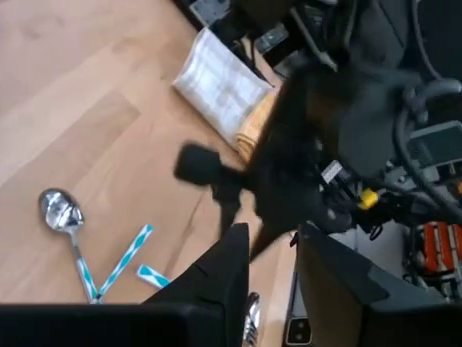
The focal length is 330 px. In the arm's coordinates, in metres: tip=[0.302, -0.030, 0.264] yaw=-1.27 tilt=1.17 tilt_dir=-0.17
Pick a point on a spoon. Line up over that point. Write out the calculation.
Spoon: pixel (62, 212)
Going straight down, the gripper lands at: (12, 337)
Error right in the picture ≈ 0.000 m
Error up in the picture ≈ 0.116 m
Picture right, in the arm's axes = (cos(yaw), sin(yaw)) = (cos(-1.27), sin(-1.27)) = (0.296, -0.955)
Picture up, in the arm's axes = (-sin(yaw), cos(yaw)) = (0.955, 0.296)
Move = error right × picture right + error up × picture up = 0.000 × (0.296, -0.955) + 0.116 × (0.955, 0.296) = (0.111, 0.034) m
Goal = tip + move = (0.302, -0.030) + (0.111, 0.034) = (0.413, 0.004) m
Length of the move = √(0.111² + 0.034²) = 0.116 m
Lined up to begin with (within 0.02 m)? 0.116 ≥ 0.02, so no
